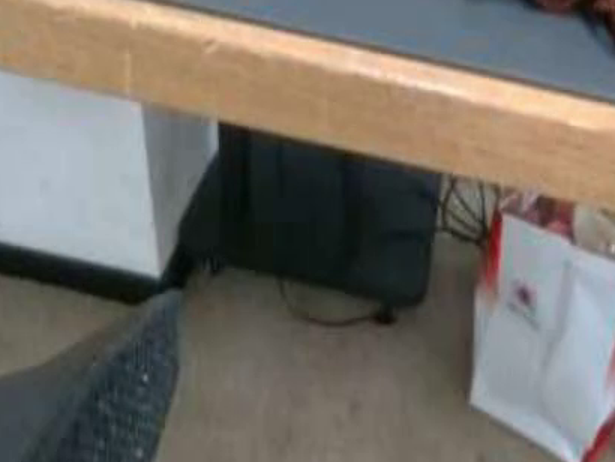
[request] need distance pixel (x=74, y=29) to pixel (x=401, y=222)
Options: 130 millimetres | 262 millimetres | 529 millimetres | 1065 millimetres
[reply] 1065 millimetres
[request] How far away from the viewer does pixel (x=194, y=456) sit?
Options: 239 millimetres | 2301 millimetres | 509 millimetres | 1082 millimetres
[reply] 1082 millimetres
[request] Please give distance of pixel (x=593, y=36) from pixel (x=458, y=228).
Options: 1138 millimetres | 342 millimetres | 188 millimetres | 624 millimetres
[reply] 1138 millimetres
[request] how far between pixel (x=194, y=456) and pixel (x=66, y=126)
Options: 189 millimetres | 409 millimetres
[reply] 409 millimetres
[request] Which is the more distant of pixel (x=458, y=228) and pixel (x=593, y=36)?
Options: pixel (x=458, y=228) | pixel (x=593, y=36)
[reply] pixel (x=458, y=228)
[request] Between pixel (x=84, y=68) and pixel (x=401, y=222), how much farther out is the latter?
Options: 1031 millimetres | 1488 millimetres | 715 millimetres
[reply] 1031 millimetres
